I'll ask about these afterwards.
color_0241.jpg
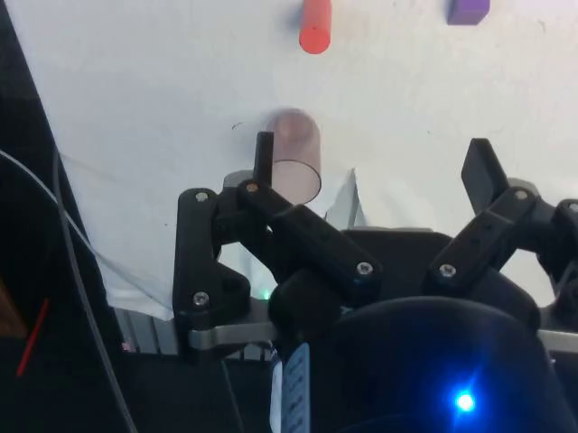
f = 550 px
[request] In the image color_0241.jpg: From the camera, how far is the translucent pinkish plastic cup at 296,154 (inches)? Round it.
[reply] 23
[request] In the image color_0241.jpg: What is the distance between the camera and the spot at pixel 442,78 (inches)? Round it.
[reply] 23
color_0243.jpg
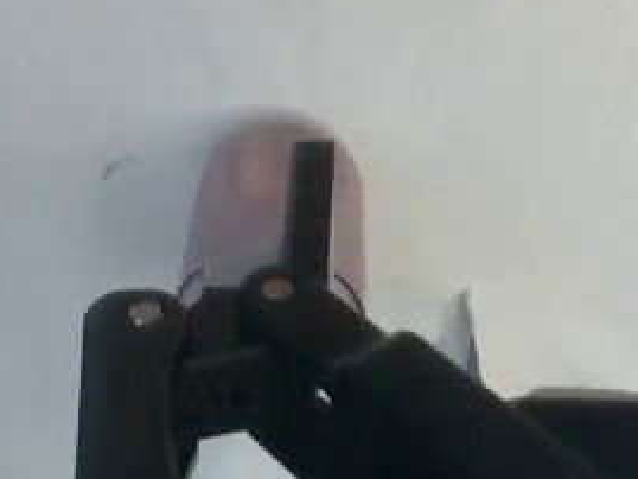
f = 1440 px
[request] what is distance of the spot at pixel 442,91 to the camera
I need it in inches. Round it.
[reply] 22
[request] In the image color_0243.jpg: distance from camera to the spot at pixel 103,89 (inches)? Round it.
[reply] 23
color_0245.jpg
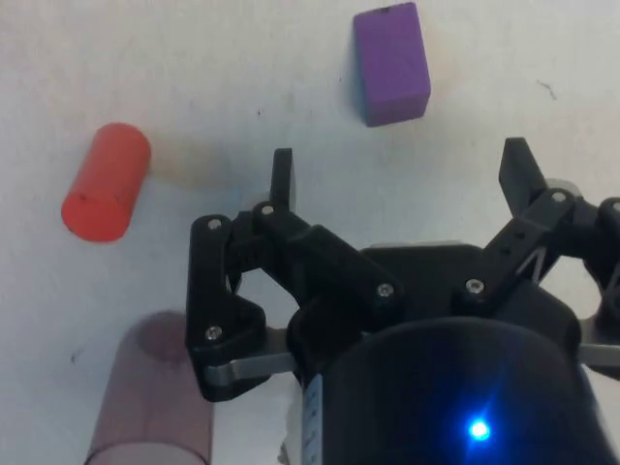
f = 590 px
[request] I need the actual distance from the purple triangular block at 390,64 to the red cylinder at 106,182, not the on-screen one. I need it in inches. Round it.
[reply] 6
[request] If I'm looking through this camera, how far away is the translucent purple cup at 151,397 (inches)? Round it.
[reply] 13
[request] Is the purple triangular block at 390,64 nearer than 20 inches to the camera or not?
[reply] Yes
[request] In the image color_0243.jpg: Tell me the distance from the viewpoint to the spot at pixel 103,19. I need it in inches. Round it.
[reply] 22
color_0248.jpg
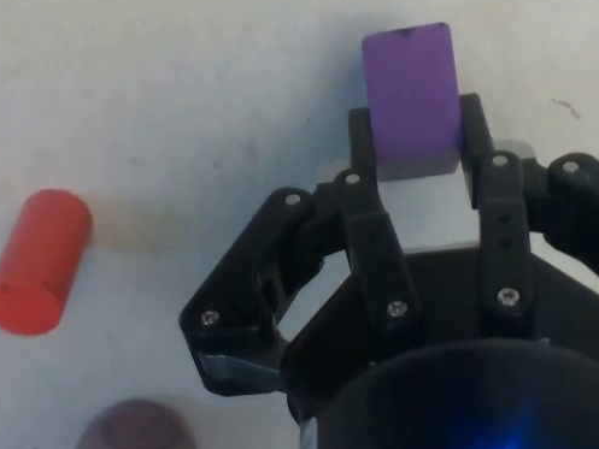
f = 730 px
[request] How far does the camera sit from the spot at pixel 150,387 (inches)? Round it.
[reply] 16
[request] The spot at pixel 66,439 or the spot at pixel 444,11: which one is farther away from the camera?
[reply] spot at pixel 66,439
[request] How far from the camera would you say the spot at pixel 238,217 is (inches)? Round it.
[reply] 13
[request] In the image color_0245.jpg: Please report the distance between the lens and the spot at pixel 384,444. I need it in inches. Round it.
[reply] 4
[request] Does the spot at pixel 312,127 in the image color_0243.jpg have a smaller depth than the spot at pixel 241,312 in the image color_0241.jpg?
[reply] No
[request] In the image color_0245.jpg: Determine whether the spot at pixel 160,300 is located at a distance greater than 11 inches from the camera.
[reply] Yes
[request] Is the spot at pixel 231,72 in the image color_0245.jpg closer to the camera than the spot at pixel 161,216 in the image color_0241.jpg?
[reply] Yes
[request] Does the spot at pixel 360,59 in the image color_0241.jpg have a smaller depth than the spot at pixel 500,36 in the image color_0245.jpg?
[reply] No
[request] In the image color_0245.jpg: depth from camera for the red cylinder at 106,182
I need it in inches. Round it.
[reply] 11
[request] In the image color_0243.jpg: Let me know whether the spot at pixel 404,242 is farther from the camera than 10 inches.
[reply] Yes
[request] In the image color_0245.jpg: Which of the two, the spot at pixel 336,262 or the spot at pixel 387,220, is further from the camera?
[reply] spot at pixel 387,220
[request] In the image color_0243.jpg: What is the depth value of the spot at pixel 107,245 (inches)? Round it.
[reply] 25
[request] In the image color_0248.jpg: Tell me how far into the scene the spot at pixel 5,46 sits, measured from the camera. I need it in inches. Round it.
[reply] 11
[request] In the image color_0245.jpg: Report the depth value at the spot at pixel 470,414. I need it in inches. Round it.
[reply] 4
